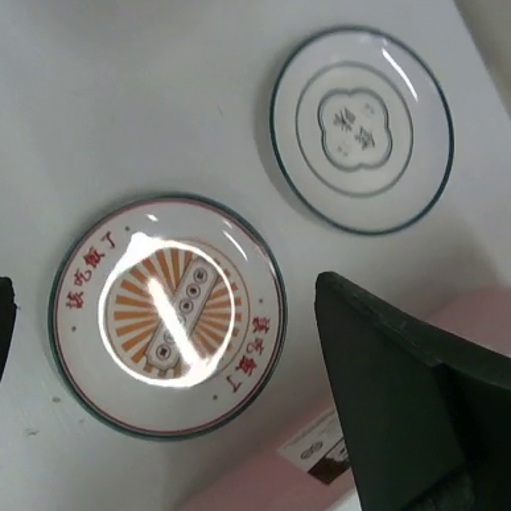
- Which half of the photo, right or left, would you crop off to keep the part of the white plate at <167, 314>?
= right
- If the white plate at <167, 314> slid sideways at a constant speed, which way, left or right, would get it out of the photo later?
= right
